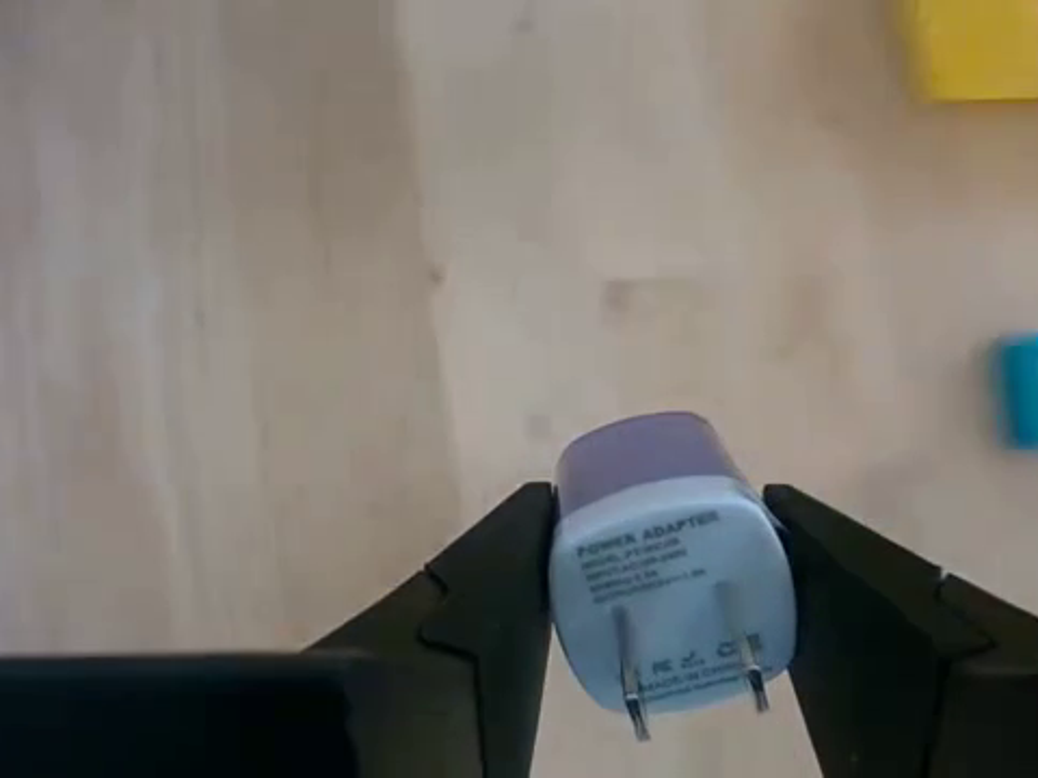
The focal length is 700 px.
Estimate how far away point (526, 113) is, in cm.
20.3
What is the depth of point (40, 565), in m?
0.16
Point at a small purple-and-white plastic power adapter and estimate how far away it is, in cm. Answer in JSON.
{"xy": [667, 556], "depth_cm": 8.4}
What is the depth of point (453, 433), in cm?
18.2
